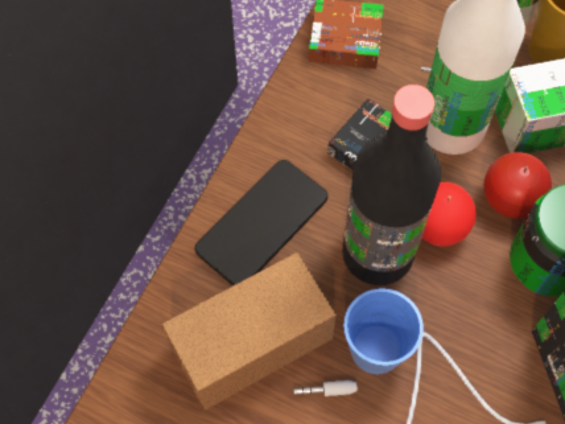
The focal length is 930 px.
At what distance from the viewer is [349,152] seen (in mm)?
989

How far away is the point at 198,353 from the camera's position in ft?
2.772

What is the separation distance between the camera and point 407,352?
2.874 feet

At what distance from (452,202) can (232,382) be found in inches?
11.01

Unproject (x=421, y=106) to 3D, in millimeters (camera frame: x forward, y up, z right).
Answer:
(694, 79, 105)

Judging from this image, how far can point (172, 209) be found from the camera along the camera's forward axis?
179.0 centimetres

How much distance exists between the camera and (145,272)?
68.38 inches

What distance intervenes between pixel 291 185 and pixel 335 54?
16.7 cm

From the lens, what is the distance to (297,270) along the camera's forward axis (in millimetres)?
878

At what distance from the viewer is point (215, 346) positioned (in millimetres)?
847

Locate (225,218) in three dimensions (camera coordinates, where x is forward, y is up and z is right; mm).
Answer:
(977, -7, -61)

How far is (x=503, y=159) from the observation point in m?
0.953
